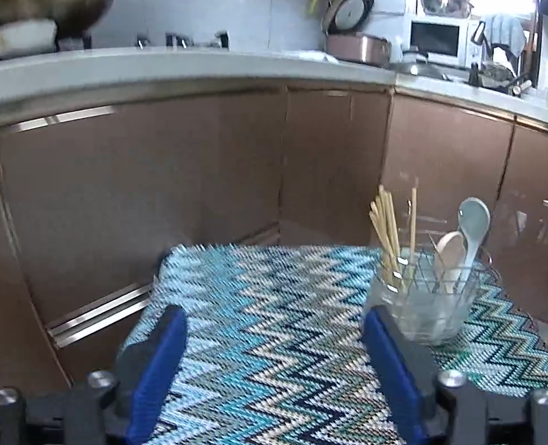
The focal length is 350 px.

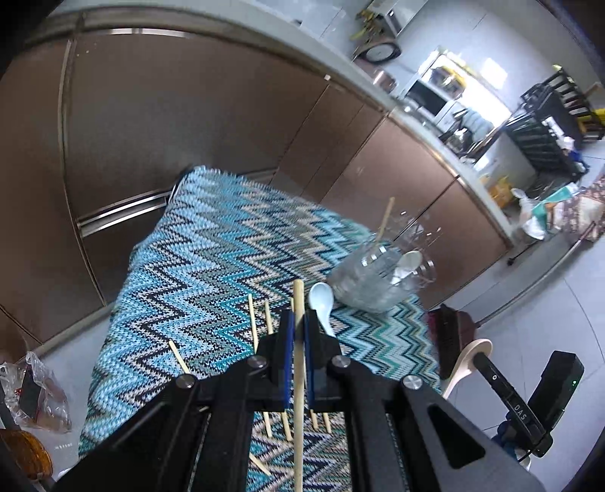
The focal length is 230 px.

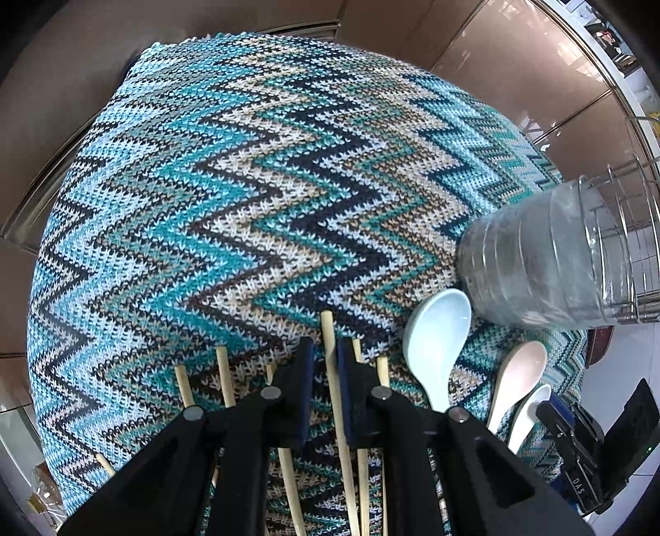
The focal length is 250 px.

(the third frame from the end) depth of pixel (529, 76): 113.0 centimeters
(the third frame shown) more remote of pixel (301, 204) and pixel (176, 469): Pixel (301, 204)
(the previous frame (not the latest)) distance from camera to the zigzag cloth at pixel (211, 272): 31.2 centimeters
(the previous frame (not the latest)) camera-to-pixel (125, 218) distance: 35.4 centimeters
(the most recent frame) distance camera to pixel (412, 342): 11.4 centimeters
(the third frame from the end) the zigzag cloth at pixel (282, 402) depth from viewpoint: 33.5 centimeters
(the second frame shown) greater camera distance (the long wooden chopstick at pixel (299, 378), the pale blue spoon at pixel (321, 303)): The pale blue spoon
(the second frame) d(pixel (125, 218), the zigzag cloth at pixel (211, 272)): 23.6 centimeters
